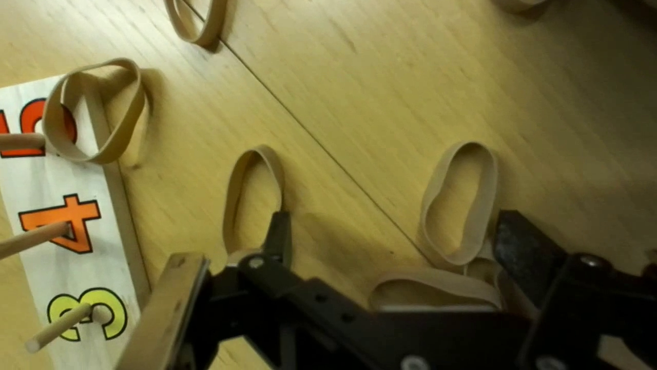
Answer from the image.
Q: I want to know how far the surface at (414,217) is from the camera. Measure in millimeters.
A: 170 mm
Q: Camera distance of the table at (333,88) (millimeters)?
A: 164 mm
Q: How far apart, point to point, are the surface at (60,56) and the table at (333,88) (millimeters)?
A: 127 mm
Q: Depth reading at the number board at (77,269) (millimeters)?
A: 178 mm
Q: Tell me how far into the scene the surface at (372,272) sits, measured from the camera. Measure in millimeters.
A: 177 mm
Q: Estimate how far the surface at (372,272) lies from the number board at (77,269) in the physical scene. Measure in millimeters.
A: 140 mm
